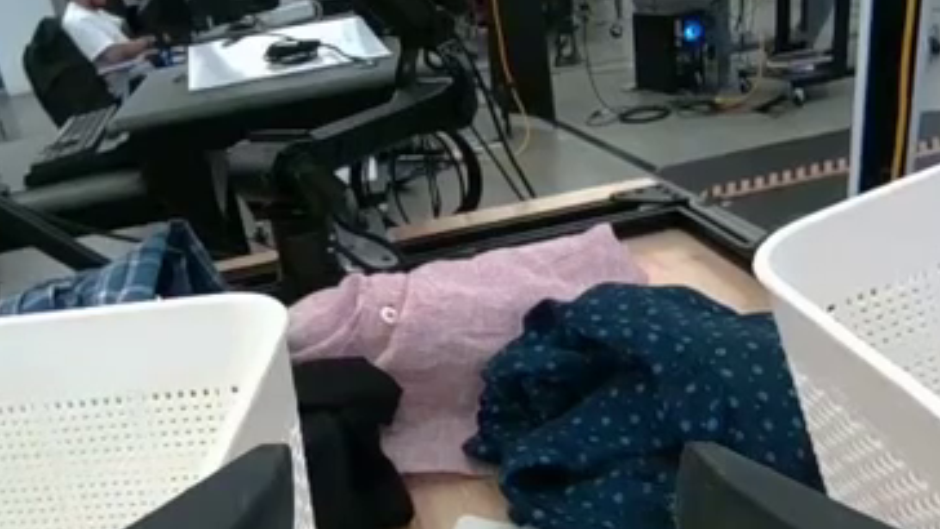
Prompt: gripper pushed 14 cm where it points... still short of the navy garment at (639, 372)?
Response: yes

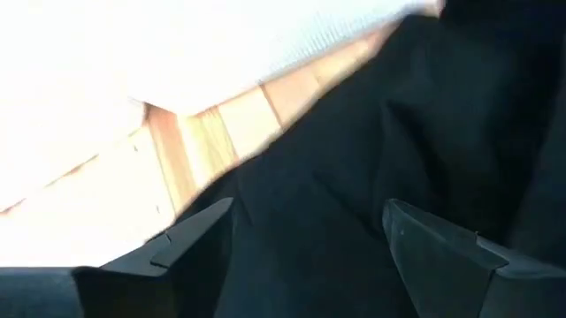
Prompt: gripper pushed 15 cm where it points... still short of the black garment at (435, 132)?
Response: no

